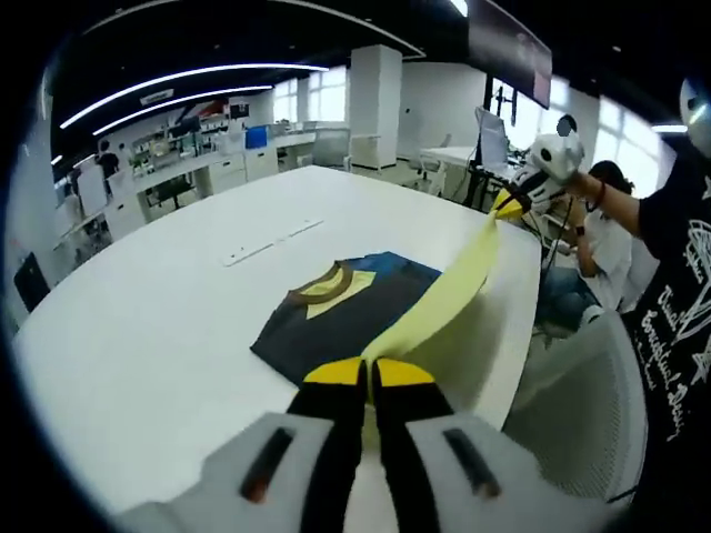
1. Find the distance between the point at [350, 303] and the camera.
~15.3 in
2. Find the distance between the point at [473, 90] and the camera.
~125.5 in
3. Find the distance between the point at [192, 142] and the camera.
~152.6 in
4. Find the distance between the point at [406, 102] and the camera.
~160.4 in
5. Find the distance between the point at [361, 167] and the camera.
~159.6 in
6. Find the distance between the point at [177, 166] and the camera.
~78.9 in
